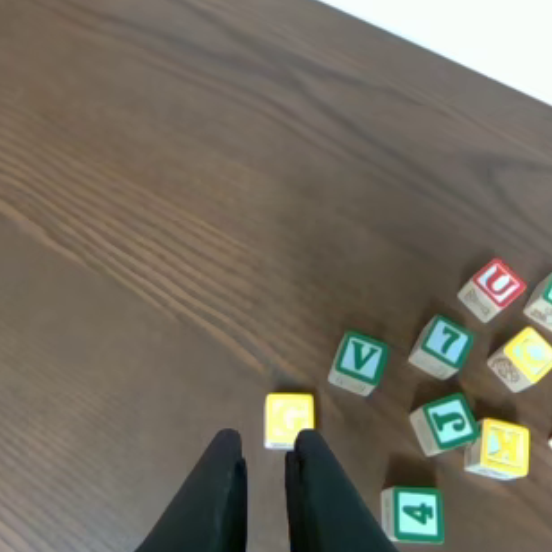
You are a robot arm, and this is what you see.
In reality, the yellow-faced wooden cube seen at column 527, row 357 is 3.9 cm wide.
